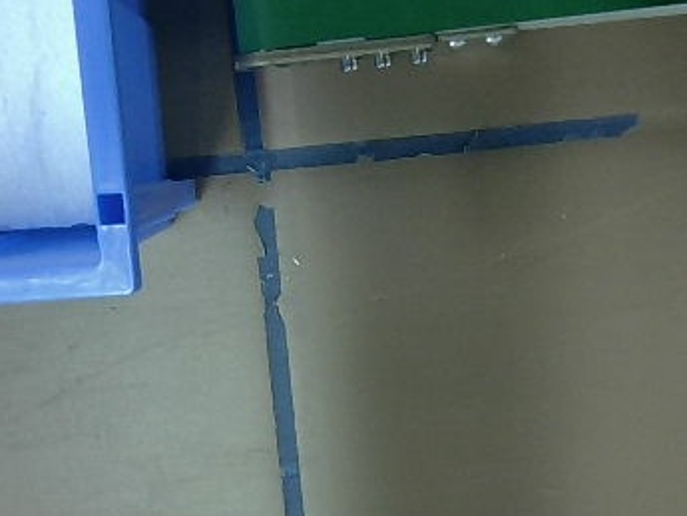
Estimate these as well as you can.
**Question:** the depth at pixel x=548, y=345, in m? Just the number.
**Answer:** 0.46

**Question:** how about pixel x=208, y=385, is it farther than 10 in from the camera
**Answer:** Yes

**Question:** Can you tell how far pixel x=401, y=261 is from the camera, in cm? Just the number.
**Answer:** 45

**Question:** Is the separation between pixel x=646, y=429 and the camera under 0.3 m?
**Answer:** No

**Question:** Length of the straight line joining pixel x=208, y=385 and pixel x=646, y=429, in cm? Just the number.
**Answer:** 22

